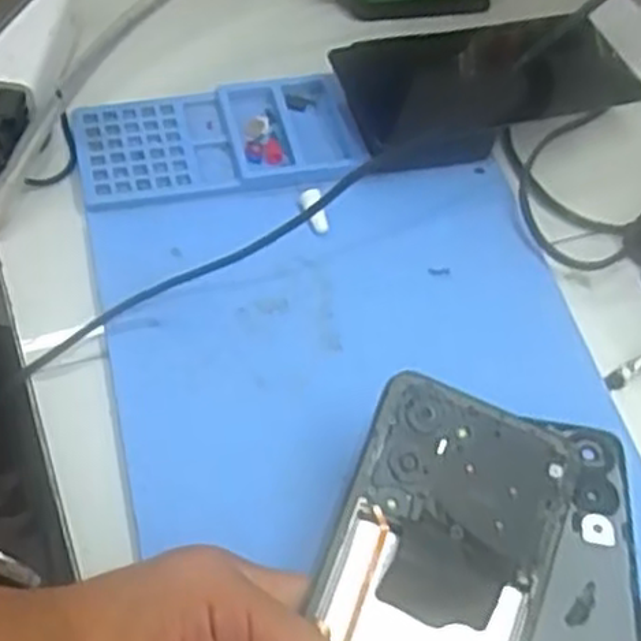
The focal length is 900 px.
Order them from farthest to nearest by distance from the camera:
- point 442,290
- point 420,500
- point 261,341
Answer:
point 442,290 → point 261,341 → point 420,500

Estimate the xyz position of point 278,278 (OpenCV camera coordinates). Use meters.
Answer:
(-0.021, -0.020, 0.431)

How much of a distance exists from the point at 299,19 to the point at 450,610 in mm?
372

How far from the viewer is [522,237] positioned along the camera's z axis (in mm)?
475

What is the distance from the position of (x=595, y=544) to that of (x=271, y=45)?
331mm

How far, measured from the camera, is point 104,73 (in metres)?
0.497

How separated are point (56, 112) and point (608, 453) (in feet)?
1.000

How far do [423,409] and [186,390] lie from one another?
0.351 ft

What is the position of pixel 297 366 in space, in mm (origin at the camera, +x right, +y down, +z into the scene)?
(-11, 21, 406)

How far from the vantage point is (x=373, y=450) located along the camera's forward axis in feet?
1.083

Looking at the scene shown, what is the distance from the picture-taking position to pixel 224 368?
1.302ft

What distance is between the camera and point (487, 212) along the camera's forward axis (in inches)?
18.78

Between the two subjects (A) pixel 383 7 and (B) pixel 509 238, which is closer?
(B) pixel 509 238

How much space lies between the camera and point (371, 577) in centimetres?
31.5

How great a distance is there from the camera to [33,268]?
0.449 metres

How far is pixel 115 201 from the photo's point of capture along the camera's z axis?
0.443 m

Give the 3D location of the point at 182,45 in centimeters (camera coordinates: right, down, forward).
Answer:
(-8.2, -16.1, 52.4)

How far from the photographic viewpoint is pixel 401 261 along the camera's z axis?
0.455 m

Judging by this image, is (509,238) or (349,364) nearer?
(349,364)

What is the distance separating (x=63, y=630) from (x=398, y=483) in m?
0.128

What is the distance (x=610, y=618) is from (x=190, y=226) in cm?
25.0

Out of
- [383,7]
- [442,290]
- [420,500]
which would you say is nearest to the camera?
[420,500]

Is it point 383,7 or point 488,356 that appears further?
point 383,7
